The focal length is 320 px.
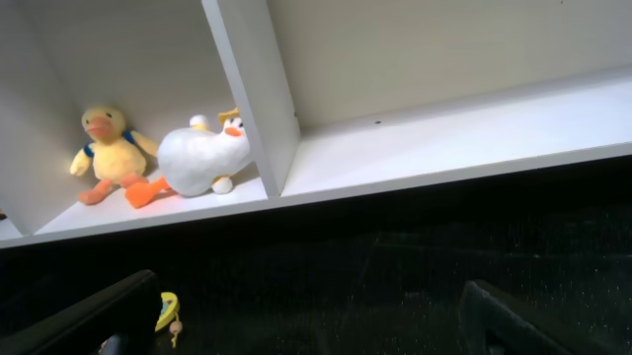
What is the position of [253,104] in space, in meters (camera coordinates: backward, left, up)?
(-0.292, 0.055, 0.069)

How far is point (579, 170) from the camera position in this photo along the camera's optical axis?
377mm

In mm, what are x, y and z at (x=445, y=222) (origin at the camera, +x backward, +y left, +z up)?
(-359, -146, -47)

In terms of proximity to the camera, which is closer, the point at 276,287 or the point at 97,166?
the point at 276,287

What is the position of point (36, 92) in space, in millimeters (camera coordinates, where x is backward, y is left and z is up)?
(-402, 349, 111)

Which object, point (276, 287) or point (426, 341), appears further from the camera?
point (276, 287)

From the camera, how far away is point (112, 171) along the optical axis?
43.0 cm

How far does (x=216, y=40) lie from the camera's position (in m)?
0.25

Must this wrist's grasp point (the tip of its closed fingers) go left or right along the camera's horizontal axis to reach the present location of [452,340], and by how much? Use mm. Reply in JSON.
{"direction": "right", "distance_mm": 106}

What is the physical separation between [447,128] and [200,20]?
0.33 m

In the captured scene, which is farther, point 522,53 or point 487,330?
point 522,53

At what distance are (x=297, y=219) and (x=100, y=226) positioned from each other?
23.1cm

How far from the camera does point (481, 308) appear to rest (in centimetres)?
8.9

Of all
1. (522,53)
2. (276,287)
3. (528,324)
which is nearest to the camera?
(528,324)

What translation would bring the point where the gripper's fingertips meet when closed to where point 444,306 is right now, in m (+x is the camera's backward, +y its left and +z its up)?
(-0.174, -0.110, -0.076)

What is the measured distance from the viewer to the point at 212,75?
1.403 feet

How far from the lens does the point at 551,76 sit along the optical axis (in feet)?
1.49

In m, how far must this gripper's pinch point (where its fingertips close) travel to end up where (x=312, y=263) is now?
0.26

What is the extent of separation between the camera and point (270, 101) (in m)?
0.35

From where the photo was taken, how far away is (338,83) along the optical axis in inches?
18.34

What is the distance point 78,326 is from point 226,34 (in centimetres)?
23.7

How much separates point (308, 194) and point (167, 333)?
19.4 cm

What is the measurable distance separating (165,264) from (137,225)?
0.277 feet

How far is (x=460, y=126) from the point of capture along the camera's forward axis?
378 millimetres

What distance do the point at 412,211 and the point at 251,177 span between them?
0.641 ft

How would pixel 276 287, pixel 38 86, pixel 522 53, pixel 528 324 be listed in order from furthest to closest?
pixel 522 53, pixel 38 86, pixel 276 287, pixel 528 324

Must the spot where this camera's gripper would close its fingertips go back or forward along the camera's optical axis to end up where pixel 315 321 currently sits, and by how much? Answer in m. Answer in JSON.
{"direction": "forward", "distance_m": 0.190}
